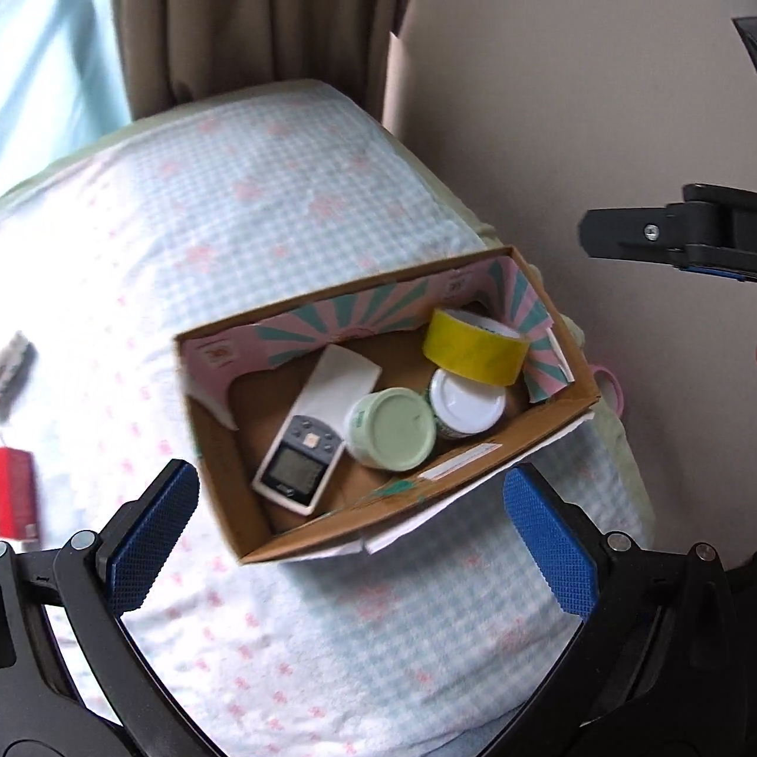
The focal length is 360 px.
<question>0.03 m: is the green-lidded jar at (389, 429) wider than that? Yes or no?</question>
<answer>yes</answer>
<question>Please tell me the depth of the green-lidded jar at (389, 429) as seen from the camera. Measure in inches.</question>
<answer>11.4</answer>
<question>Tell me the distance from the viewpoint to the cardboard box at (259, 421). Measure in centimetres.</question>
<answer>32.5</answer>
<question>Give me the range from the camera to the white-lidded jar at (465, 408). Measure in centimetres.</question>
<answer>29.8</answer>
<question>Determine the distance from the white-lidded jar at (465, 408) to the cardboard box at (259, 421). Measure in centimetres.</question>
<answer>18.5</answer>
